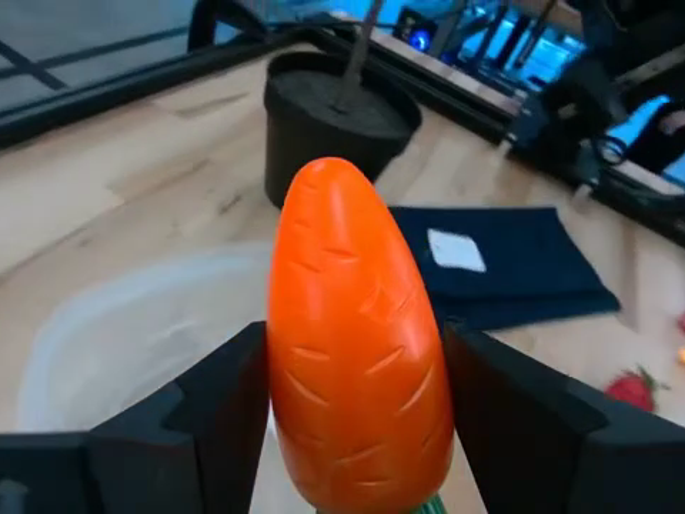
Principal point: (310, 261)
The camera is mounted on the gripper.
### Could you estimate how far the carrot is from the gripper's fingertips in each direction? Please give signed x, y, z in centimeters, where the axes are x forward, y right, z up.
-2.8, -0.1, -0.7

